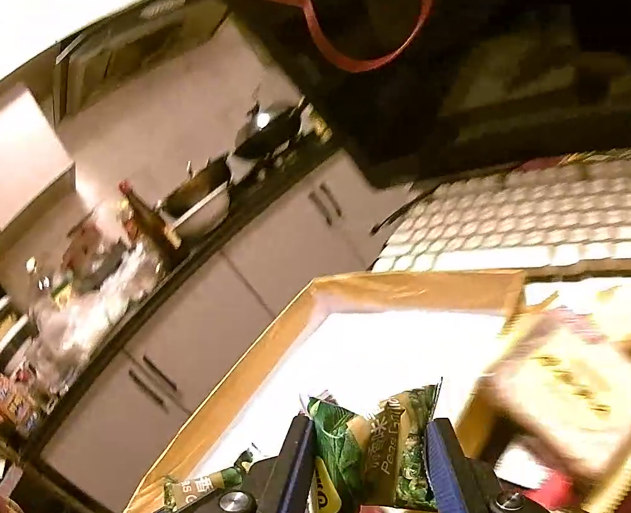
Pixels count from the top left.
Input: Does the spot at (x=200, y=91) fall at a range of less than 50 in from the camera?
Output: No.
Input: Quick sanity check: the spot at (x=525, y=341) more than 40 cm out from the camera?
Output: No.
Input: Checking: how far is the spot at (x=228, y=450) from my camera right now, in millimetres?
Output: 313 mm.
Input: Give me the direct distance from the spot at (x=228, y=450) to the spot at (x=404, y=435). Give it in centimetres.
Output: 26.4 cm.
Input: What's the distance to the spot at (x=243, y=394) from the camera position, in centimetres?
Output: 34.7 cm.
